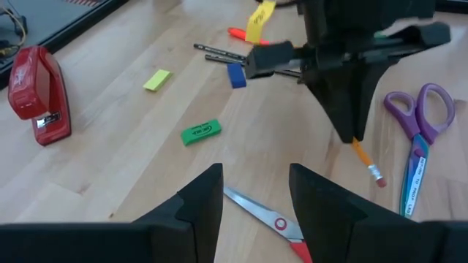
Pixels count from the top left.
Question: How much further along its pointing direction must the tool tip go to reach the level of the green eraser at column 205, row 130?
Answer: Approx. 17.8 centimetres

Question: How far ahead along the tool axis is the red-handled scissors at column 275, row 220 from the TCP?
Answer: Approx. 8.4 centimetres

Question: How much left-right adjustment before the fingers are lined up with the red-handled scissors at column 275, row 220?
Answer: 2.7 centimetres right

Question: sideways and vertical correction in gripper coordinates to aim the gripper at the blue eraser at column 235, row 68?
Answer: 1.2 centimetres left; 2.6 centimetres up

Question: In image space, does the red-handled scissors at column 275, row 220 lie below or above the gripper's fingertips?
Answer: Below

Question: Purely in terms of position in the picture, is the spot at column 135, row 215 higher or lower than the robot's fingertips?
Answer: Lower

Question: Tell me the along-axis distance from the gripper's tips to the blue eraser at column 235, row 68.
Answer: Approx. 27.7 centimetres

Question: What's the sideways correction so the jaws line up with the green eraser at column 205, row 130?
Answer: 4.7 centimetres left

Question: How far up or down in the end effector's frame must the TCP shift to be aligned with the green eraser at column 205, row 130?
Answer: 4.0 centimetres down

